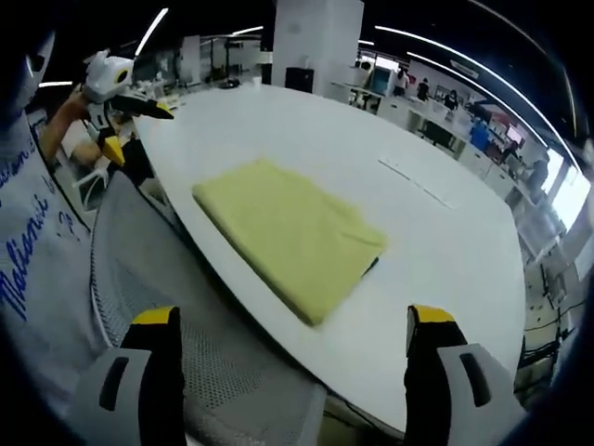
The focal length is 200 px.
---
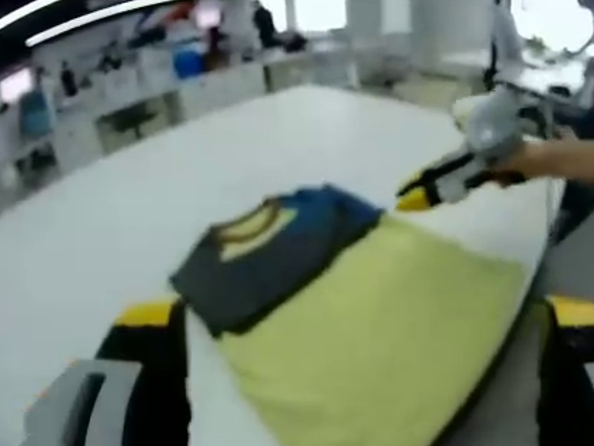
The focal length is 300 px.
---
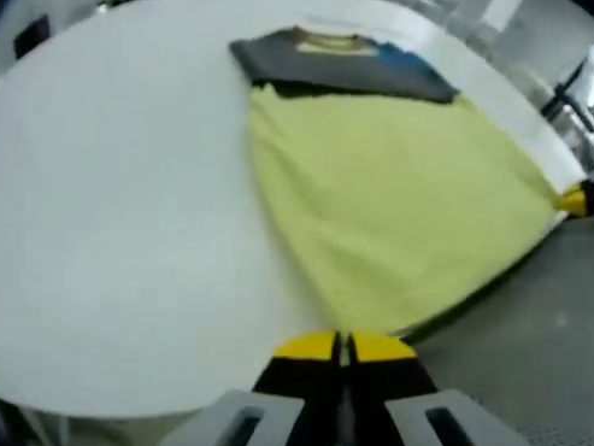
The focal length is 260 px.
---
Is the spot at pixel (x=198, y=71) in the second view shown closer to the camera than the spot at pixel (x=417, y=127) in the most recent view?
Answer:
no
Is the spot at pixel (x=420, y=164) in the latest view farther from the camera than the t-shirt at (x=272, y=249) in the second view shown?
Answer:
no
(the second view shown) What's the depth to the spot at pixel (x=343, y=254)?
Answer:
17.1 in
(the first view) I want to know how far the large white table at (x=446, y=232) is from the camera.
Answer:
15.3 in
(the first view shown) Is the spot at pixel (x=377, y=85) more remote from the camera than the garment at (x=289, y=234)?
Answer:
yes
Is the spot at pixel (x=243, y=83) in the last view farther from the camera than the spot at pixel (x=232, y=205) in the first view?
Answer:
no
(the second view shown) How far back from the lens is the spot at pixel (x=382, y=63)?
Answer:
129.3 in
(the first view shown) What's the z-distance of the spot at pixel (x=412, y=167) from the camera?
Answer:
23.3 in
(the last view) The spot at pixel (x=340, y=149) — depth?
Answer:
8.3 in
